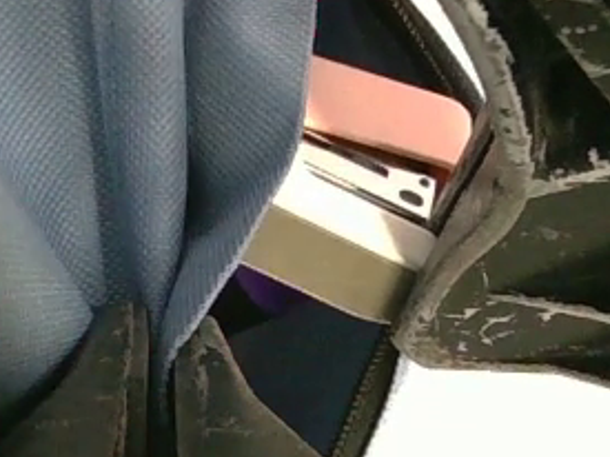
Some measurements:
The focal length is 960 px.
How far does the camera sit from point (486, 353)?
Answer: 17.9 cm
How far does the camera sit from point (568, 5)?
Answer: 8.5 cm
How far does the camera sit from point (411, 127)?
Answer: 18.8 cm
